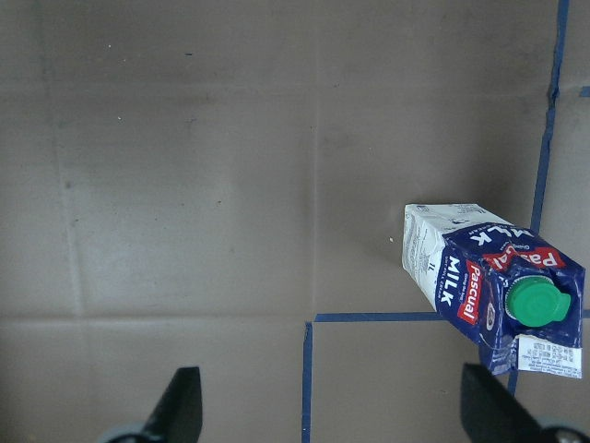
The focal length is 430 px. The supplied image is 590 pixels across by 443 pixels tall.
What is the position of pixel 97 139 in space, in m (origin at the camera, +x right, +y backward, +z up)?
(-0.194, -0.416, 0.079)

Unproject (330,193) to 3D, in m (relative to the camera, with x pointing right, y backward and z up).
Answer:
(0.034, -0.435, 0.029)

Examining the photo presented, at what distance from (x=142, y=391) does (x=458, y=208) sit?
395 mm

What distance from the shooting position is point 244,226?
440 mm

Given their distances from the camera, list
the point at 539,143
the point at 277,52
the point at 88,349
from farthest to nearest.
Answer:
the point at 88,349
the point at 539,143
the point at 277,52

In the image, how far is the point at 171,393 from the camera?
126 millimetres

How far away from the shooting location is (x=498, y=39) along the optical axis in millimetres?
405

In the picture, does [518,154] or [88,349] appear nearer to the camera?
[518,154]

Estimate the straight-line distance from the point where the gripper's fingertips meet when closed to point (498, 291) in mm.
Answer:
157

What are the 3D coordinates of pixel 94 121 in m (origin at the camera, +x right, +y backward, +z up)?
(-0.195, -0.412, 0.096)

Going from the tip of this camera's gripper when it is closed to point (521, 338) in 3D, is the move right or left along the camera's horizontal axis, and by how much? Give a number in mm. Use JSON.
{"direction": "right", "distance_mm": 135}

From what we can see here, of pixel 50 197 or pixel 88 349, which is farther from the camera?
pixel 88 349

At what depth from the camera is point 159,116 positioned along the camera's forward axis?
0.413 metres

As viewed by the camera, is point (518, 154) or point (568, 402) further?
point (568, 402)

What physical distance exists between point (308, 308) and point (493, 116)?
0.890ft

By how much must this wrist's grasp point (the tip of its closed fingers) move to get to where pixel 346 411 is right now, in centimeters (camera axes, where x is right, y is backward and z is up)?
(4.5, -33.4, -16.1)

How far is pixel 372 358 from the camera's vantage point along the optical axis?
47.9cm

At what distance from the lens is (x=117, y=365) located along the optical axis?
0.473m

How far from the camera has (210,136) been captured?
41.8 cm

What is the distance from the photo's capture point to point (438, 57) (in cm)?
40.7

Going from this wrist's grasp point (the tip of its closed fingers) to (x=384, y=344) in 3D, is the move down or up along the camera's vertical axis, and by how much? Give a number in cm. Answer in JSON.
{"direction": "down", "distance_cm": 7.9}

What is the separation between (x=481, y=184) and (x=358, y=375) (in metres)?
0.247

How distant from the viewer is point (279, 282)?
0.455 meters

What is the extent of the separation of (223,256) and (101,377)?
199 millimetres

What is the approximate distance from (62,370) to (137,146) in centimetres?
26.6

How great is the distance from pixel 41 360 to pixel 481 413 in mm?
488

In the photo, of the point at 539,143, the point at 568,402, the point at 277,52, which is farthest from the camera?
the point at 568,402
